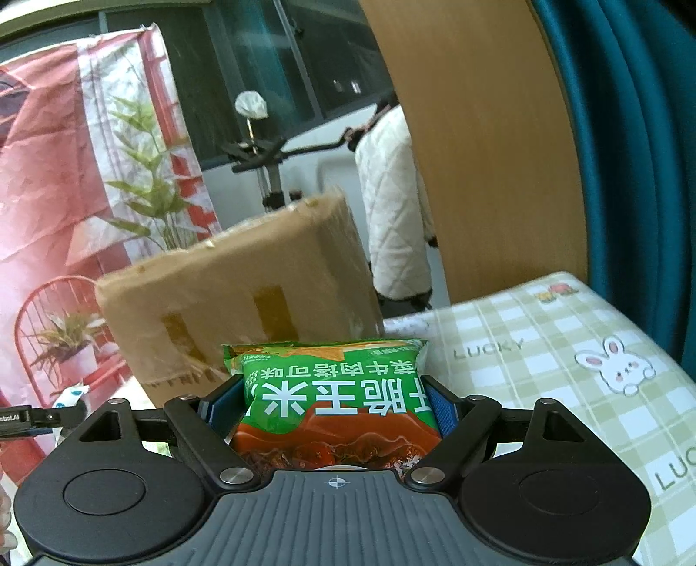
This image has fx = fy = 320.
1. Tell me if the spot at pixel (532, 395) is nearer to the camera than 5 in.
no
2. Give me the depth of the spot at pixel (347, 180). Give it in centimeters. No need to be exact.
146 cm
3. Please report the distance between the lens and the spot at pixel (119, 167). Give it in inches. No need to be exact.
36 in
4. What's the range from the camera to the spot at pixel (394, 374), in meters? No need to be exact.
0.12 m
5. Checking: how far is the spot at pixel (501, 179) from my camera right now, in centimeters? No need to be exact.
52 cm
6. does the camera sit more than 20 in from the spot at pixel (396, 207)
yes
